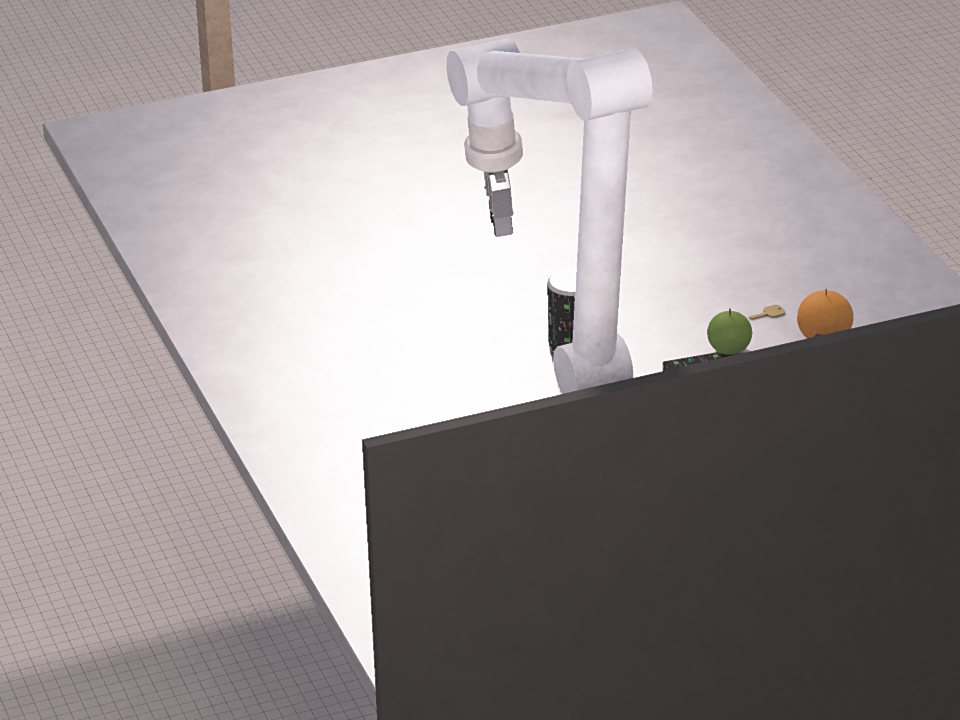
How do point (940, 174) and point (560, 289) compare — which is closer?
point (560, 289)

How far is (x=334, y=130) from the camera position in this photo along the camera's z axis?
216.24 inches

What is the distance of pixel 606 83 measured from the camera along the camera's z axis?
423.0cm

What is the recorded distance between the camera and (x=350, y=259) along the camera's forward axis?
202.18 inches

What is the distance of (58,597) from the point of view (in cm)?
589.1

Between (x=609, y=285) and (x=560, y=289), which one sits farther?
(x=560, y=289)

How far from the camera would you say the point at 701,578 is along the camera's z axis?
4251mm

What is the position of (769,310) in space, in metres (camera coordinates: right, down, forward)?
(0.421, -0.072, 4.967)

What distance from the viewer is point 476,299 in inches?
197.79

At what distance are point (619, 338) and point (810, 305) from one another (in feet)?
1.387

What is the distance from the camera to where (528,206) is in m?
5.260

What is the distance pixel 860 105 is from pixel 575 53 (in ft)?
5.878

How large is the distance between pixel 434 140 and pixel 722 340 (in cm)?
81.0

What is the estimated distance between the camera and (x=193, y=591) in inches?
232.09

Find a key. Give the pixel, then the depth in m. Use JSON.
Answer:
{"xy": [770, 312], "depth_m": 4.962}

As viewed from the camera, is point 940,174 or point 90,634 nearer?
point 90,634

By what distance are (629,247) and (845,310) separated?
42.5 centimetres

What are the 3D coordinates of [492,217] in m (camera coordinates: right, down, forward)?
(0.017, -0.197, 4.730)
